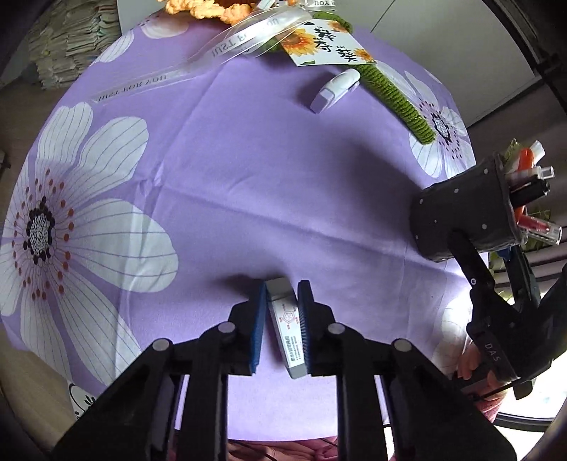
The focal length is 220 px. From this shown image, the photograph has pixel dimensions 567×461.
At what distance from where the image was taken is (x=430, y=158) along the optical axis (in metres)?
0.205

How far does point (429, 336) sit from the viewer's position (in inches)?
6.19

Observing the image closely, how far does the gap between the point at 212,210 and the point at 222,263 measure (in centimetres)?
3.3

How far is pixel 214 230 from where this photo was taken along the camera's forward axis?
0.415ft

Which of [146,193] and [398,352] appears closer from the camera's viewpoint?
[398,352]

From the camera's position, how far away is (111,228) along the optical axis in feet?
0.352

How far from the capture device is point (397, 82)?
229mm

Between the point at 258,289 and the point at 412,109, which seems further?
the point at 412,109

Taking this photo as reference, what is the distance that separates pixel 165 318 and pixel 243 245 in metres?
0.067

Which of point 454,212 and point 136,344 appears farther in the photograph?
point 454,212

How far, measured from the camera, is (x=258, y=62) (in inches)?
6.49

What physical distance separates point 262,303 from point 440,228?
14.4 cm

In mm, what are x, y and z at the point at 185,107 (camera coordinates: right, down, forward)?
(-77, -96, 136)

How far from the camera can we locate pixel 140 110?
0.125m

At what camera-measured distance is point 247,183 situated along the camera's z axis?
0.452 ft

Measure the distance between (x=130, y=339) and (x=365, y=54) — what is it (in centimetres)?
33.6

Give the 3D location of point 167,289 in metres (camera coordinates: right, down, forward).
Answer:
(-0.069, 0.034, 0.112)

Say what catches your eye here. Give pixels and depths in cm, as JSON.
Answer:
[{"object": "eraser", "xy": [285, 328], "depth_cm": 11.7}, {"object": "correction tape", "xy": [335, 89], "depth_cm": 15.1}, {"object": "bench", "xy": [248, 160], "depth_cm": 14.1}]
